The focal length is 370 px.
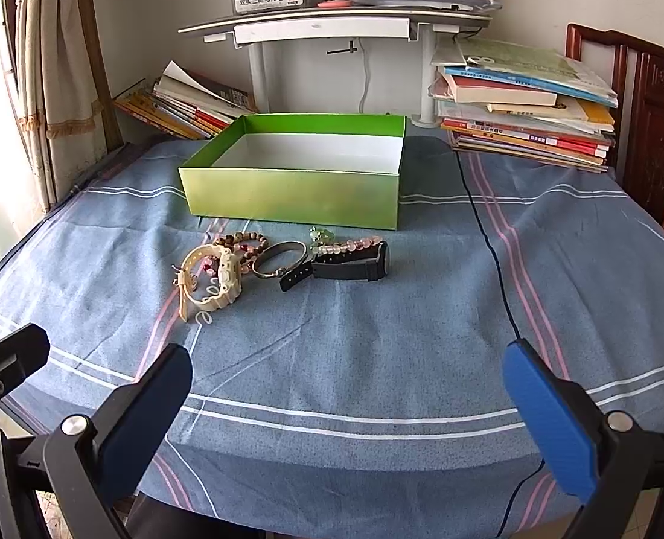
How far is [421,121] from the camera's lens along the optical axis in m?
0.702

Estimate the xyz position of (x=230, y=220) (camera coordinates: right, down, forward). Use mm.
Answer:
(-132, -62, 466)

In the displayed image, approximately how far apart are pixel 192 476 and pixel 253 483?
6.5 centimetres

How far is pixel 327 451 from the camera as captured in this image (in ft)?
0.787

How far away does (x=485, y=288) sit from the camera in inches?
13.42

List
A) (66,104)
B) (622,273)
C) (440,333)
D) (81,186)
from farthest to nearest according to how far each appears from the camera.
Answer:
(81,186) > (66,104) > (622,273) > (440,333)

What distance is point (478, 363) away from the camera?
282 millimetres

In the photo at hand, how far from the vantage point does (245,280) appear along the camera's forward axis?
378 millimetres

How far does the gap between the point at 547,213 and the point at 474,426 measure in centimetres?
30.8

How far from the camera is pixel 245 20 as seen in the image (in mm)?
429

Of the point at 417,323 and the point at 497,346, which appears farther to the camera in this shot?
the point at 417,323

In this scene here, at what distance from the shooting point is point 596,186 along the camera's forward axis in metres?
0.476

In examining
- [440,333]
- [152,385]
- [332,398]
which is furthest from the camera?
[440,333]

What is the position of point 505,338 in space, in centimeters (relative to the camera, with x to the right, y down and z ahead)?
(15.1, 6.3, 29.8)

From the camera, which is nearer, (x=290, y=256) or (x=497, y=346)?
(x=497, y=346)

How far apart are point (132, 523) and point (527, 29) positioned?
107.2 centimetres

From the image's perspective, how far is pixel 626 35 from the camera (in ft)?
1.685

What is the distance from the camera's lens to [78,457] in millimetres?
56

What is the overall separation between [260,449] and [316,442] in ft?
0.137

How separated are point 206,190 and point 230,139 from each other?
15.1cm

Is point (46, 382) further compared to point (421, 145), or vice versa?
point (421, 145)

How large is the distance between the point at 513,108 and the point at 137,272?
1.866 feet

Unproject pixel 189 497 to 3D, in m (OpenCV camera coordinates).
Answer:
(-0.149, 0.239, 0.313)
